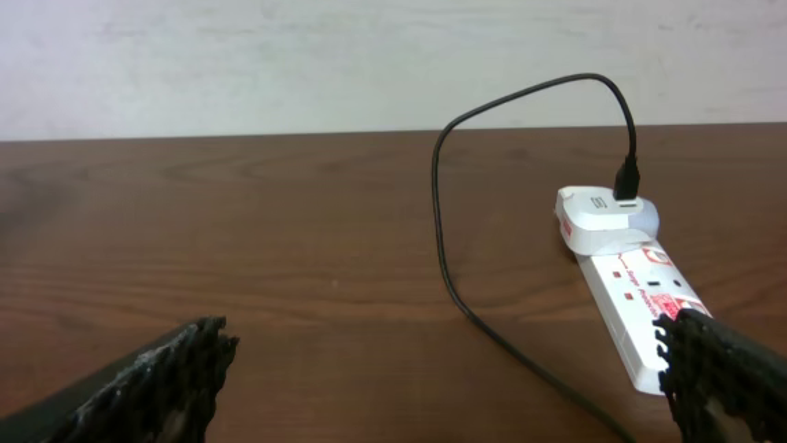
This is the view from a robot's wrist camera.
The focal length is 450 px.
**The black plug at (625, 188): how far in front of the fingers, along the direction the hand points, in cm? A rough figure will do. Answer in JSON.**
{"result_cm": 24}

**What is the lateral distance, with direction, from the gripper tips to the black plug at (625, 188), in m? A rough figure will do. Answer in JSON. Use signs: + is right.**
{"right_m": 0.14}

